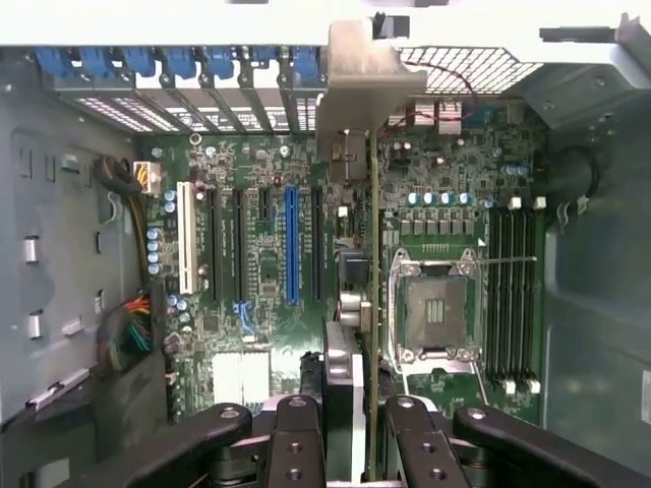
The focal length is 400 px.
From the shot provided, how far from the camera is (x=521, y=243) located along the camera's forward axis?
32.3cm

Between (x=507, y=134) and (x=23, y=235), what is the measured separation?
33.2cm

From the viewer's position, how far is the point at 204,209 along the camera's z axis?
316 mm

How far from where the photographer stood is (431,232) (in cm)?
31.8

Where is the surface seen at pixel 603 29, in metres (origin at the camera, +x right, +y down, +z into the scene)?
(0.131, -0.103, 0.186)

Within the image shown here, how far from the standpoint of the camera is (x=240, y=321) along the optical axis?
1.059ft

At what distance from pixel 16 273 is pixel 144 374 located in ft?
0.37

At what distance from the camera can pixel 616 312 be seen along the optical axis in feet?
0.81

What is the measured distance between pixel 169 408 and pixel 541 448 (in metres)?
0.31

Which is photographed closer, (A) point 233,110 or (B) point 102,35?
(B) point 102,35

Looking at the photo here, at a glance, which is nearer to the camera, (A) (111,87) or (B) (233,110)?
(A) (111,87)

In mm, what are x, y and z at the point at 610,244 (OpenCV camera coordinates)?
(183, -3, 253)

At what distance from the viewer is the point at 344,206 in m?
0.32

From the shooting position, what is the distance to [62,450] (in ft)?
0.64

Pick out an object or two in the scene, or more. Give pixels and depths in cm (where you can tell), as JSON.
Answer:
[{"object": "gpu", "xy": [373, 306]}, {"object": "motherboard", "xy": [265, 264], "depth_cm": 32.1}, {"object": "CPU socket", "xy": [436, 310], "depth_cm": 32.6}]

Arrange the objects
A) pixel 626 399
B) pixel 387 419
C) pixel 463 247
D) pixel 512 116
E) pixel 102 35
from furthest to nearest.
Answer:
1. pixel 463 247
2. pixel 512 116
3. pixel 626 399
4. pixel 102 35
5. pixel 387 419

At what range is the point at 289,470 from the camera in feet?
0.25

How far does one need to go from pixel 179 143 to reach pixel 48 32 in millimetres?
149
